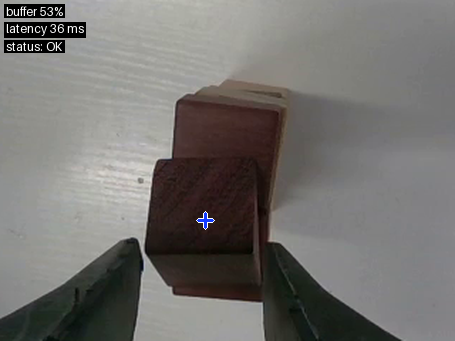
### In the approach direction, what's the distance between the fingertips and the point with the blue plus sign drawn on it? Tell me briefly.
It's 0.6 cm.

